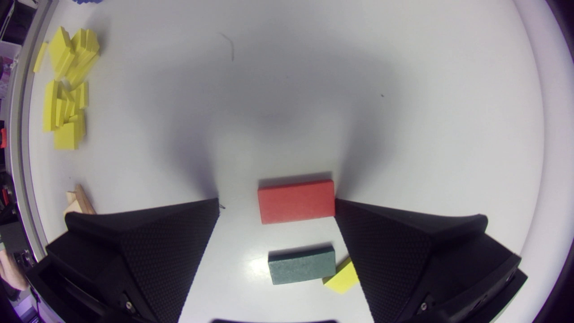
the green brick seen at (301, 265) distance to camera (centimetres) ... 11.0
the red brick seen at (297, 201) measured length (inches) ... 1.6
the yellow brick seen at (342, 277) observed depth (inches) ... 4.4
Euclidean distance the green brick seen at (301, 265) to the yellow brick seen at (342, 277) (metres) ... 0.031
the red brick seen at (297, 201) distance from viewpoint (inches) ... 4.1
